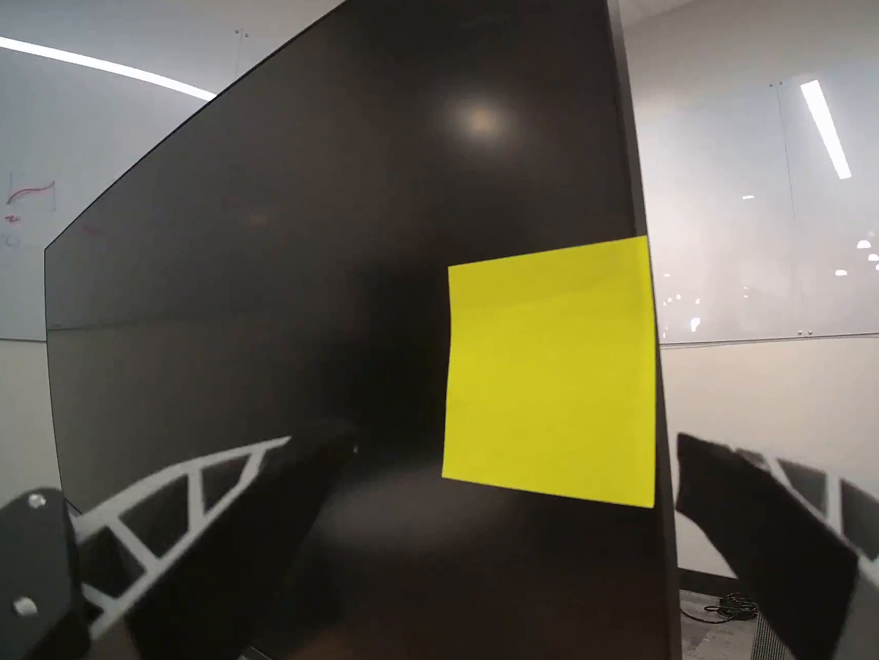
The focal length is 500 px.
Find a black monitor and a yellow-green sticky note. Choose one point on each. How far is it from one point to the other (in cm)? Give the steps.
Black monitor: at (321, 301), depth ≈ 22.5 cm
Yellow-green sticky note: at (552, 373), depth ≈ 15.7 cm
Gap across the image ≈ 10.2 cm
Depth gap = 22.5 - 15.7 = 6.8 cm
Total distance = sqrt(gap across the image^2 + depth gap^2) = sqrt(10.2^2 + 6.8^2) = 12.3 cm
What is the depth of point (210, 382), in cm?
28.9
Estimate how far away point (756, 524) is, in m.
0.082
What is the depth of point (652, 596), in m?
0.141
